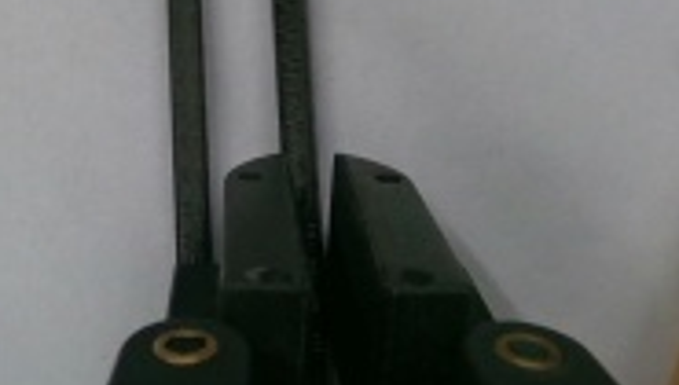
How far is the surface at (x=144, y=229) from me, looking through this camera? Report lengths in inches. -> approximately 4.3 in
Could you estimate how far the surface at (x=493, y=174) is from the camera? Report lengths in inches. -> approximately 4.7 in
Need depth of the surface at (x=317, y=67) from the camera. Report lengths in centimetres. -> approximately 12.1 cm
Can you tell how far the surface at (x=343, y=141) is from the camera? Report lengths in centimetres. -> approximately 11.3 cm
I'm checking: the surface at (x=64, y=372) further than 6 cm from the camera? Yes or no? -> yes
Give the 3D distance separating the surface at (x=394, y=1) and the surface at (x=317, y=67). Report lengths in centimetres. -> approximately 1.7 cm
